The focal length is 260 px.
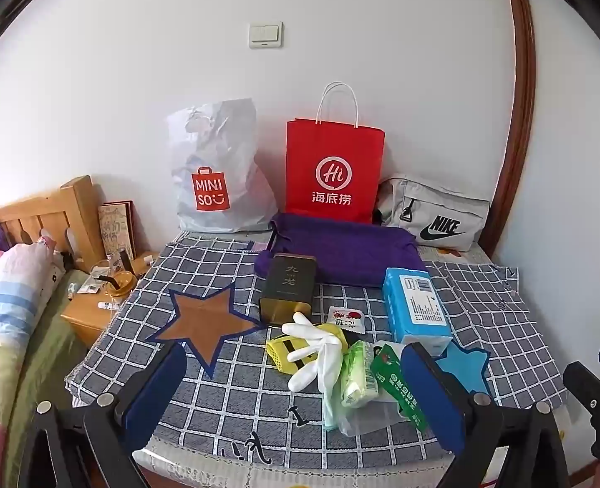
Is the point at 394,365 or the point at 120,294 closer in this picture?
the point at 394,365

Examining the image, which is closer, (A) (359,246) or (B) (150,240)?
(A) (359,246)

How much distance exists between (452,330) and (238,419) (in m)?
0.396

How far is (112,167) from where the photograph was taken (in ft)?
2.267

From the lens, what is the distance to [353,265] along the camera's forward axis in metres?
0.540

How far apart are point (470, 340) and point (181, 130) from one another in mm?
714

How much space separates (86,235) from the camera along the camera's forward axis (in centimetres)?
68.8

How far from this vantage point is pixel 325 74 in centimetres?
57.2

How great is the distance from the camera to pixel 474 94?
1.808 ft

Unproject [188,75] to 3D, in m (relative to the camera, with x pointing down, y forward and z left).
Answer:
(-0.488, 0.561, 0.307)

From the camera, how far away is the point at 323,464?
0.208 meters

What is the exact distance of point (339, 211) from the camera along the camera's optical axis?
2.109 ft

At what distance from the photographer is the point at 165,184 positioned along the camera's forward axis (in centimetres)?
73.3

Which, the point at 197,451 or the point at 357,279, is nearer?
the point at 197,451

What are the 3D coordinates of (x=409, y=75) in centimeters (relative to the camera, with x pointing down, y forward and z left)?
(-47.7, 55.4, -30.4)

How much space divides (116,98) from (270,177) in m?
0.599

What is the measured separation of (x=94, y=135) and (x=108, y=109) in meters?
0.116

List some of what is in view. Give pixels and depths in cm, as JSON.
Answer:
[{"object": "red paper bag", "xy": [334, 169], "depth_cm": 58.8}, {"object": "dark tin", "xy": [288, 286], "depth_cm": 38.5}, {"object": "Miniso plastic bag", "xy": [215, 173], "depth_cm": 51.0}, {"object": "purple folded cloth", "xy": [344, 244], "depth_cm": 61.1}, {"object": "green tissue pack", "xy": [359, 374], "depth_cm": 25.8}, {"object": "grey Nike pouch", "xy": [436, 219], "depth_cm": 60.8}]
